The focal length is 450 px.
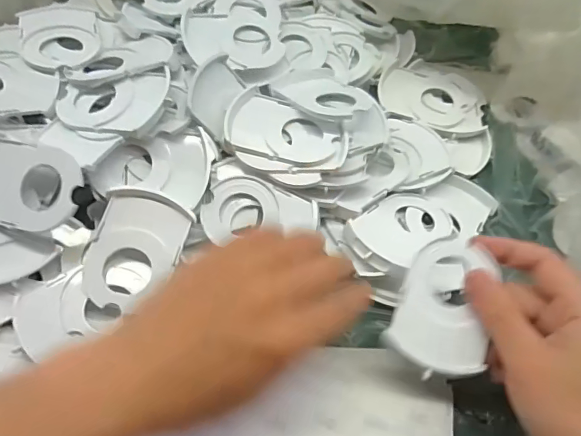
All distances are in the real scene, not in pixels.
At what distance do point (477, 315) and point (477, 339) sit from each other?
14mm

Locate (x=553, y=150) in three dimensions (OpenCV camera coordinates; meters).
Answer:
(0.209, -0.053, 0.351)

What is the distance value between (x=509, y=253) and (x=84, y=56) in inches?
12.72

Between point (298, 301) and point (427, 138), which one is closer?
point (298, 301)

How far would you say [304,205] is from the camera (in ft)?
1.007

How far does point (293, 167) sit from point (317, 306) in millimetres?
119

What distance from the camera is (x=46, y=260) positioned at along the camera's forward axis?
290 millimetres

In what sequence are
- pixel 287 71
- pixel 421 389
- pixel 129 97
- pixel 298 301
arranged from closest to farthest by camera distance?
pixel 298 301 → pixel 421 389 → pixel 129 97 → pixel 287 71

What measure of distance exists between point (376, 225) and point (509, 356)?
124 millimetres

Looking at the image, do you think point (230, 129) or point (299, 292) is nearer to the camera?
point (299, 292)

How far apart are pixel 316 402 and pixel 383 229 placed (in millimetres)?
126

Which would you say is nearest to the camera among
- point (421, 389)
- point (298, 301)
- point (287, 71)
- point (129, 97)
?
point (298, 301)

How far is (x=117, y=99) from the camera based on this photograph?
311mm

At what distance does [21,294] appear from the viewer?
0.917ft

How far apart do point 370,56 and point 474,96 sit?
0.102 metres

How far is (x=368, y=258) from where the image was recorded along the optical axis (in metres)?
0.299

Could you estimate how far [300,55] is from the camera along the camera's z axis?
377 mm

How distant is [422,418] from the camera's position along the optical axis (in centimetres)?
26.2

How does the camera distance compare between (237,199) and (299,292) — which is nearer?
(299,292)

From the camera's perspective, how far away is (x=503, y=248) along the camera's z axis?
0.260 metres

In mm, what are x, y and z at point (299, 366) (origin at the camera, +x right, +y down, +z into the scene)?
(6, 93, 276)

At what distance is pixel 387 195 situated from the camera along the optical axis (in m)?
0.335

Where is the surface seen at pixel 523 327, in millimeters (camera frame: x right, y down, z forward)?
(126, 59, 234)
